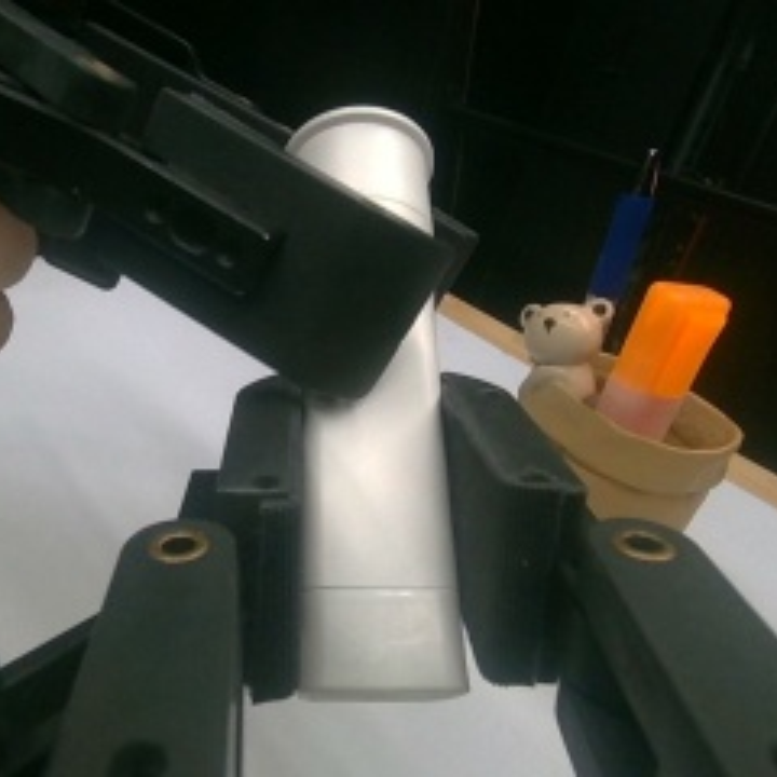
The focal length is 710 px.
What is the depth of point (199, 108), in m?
0.088
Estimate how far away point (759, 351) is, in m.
1.651
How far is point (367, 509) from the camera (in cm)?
8.1
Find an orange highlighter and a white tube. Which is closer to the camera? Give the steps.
Orange highlighter: at (684, 312), depth ≈ 22.3 cm
White tube: at (380, 581), depth ≈ 7.7 cm
Comparison: 7.7 < 22.3
Closer: white tube
